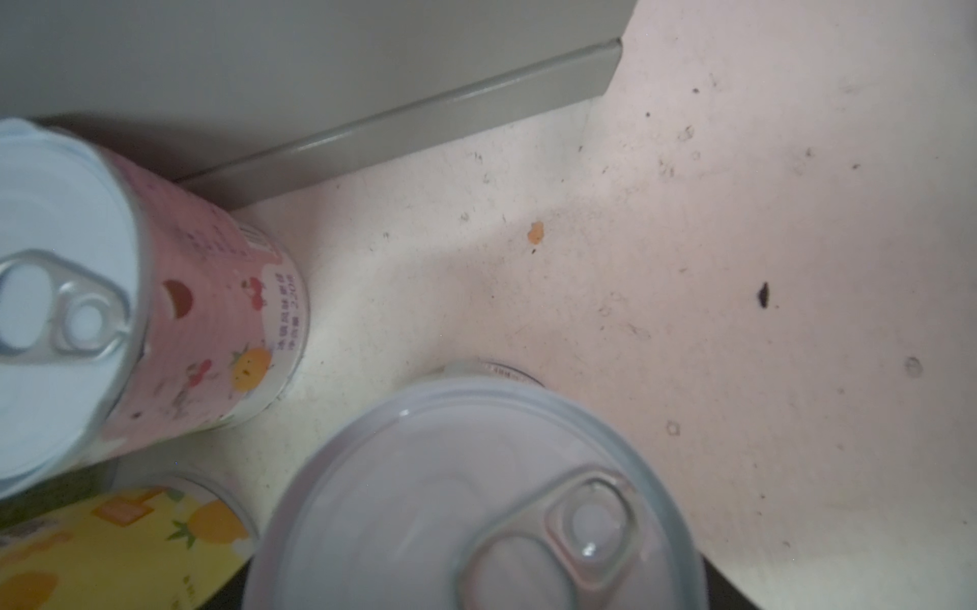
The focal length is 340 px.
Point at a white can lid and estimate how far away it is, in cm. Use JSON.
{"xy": [73, 259], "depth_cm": 7.1}
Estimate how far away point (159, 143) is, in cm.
9.7
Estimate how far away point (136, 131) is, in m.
0.091
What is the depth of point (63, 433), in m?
0.068
